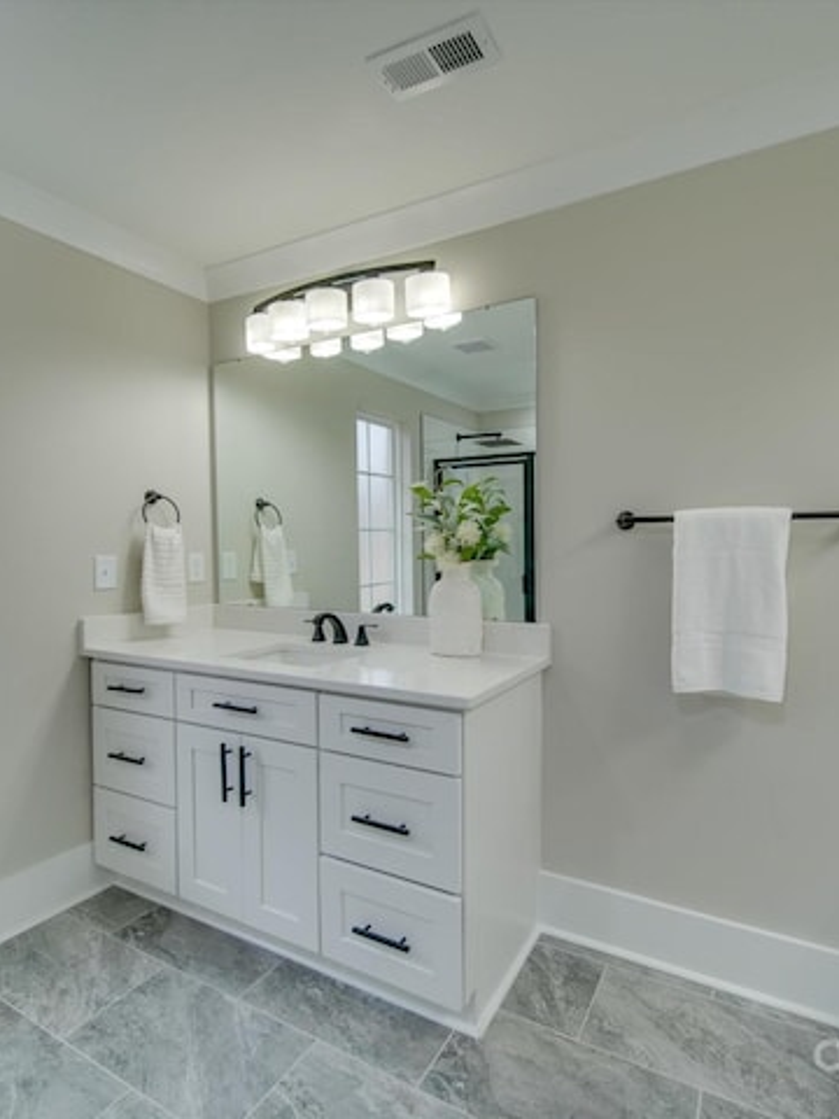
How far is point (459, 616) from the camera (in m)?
1.82
